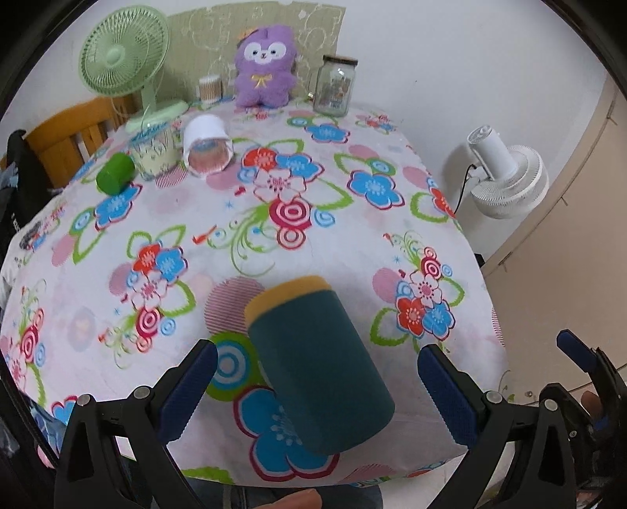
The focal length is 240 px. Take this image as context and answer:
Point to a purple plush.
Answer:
(267, 67)

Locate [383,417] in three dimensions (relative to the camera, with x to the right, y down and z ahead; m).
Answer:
(0.039, 0.085, 0.120)

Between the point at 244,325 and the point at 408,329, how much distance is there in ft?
0.467

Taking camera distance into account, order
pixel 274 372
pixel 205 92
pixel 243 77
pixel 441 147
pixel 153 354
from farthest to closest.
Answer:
pixel 441 147, pixel 205 92, pixel 243 77, pixel 153 354, pixel 274 372

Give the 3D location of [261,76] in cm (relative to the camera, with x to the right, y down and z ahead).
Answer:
(-11.6, -42.1, 37.8)

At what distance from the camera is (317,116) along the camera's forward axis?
0.435 m

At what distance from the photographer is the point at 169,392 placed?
0.221 feet

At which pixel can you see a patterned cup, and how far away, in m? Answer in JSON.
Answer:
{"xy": [153, 151], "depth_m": 0.236}

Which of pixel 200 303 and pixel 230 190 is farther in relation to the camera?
pixel 230 190

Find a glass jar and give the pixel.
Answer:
(337, 84)

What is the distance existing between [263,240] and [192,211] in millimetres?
99

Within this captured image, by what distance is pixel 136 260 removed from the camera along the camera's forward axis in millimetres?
204

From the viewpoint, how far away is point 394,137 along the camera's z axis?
43.0 centimetres

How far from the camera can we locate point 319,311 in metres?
0.142

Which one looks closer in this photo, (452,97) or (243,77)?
(243,77)

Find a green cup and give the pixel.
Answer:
(116, 178)

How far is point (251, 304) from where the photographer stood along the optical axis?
0.150m

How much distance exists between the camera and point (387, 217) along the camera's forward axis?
0.918 feet

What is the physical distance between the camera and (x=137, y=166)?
0.823 feet

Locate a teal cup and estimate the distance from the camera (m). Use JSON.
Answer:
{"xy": [318, 364], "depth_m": 0.127}

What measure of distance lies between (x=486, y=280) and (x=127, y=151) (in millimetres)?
1591

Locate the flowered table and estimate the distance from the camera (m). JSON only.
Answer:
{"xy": [274, 219], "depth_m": 0.251}

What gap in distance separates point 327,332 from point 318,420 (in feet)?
0.172
